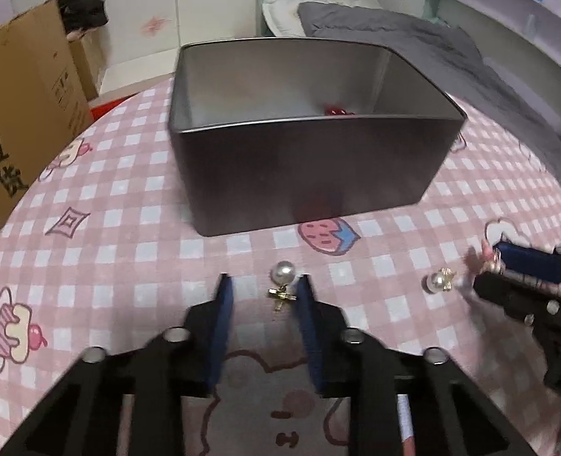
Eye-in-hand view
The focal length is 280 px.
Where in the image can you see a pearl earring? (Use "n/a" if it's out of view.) column 283, row 281
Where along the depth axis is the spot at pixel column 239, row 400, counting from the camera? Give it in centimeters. 9.8 centimetres
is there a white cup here No
